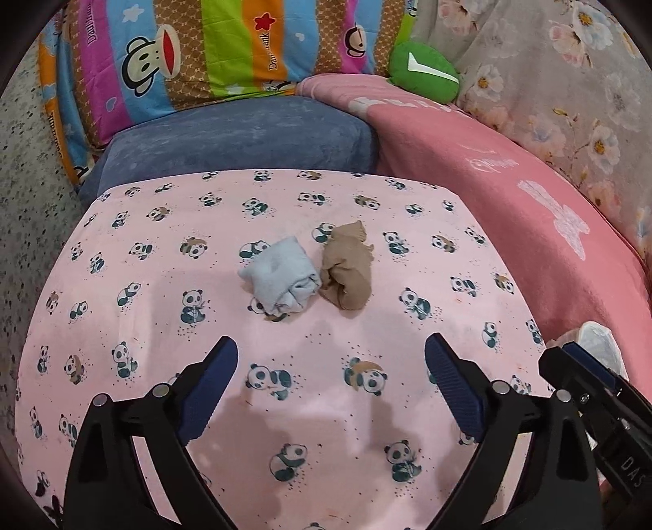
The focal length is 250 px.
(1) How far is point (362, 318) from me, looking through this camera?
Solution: around 21.8 cm
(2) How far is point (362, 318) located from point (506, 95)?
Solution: around 112.6 cm
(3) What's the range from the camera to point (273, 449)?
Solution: around 14.0 cm
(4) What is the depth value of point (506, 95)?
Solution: around 66.3 cm
